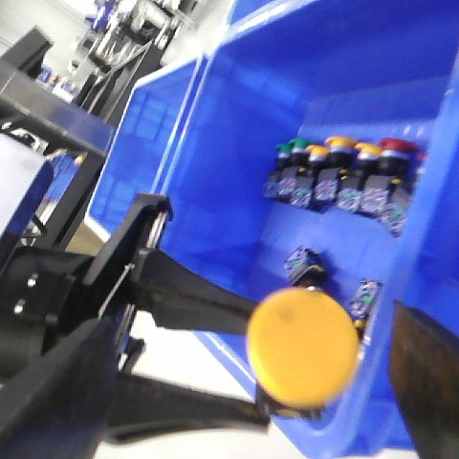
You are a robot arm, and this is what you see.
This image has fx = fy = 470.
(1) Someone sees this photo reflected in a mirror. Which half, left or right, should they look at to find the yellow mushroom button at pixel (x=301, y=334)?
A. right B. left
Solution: B
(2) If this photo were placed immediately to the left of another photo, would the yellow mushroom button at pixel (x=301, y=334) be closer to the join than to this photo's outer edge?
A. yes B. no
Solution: A
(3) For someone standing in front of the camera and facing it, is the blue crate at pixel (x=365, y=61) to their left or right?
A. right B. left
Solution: B
